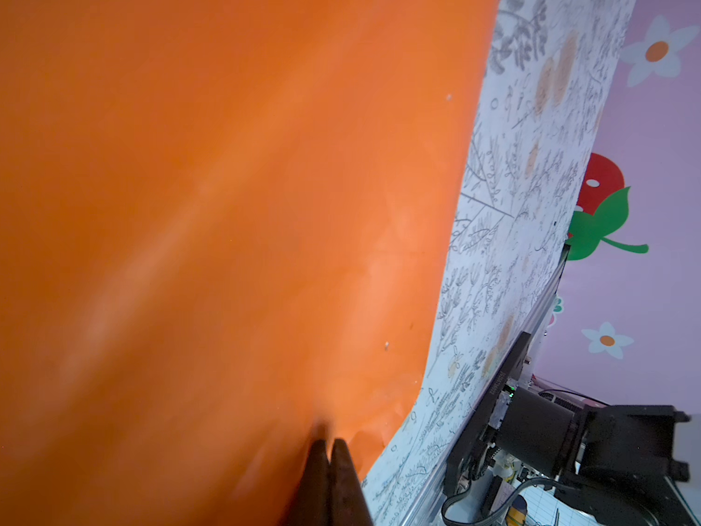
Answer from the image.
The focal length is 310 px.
What is the depth value of the point at (500, 339)?
A. 30 cm B. 16 cm C. 59 cm
A
What is the depth value of the point at (594, 40)?
A. 17 cm B. 11 cm C. 25 cm
C
What is the depth value of the point at (609, 140)?
A. 23 cm B. 11 cm C. 45 cm
C
What is the depth value of the point at (698, 276)?
A. 158 cm B. 83 cm C. 44 cm D. 300 cm
C
What is the depth value of the point at (321, 502)?
A. 7 cm B. 9 cm
A
What is the depth value of the point at (445, 372)?
A. 47 cm B. 30 cm C. 19 cm
C
